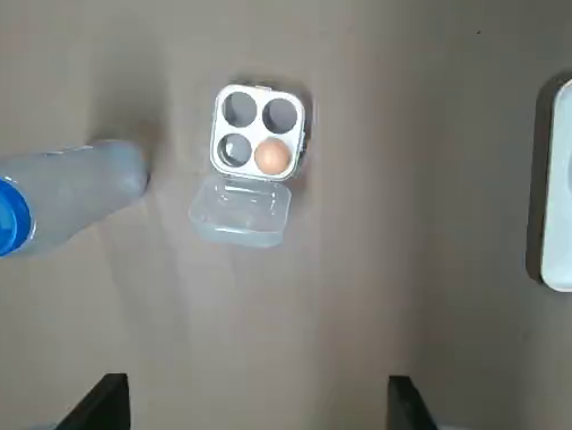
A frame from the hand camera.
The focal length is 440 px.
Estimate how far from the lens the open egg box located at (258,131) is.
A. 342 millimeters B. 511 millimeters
B
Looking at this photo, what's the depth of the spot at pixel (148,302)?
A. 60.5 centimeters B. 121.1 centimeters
A
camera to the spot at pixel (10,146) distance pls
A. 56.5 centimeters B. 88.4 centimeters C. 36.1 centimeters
A
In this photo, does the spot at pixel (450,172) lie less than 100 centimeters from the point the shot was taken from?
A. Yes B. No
A
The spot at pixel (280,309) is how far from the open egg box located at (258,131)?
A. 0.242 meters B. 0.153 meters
A
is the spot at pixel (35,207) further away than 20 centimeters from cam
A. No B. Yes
B
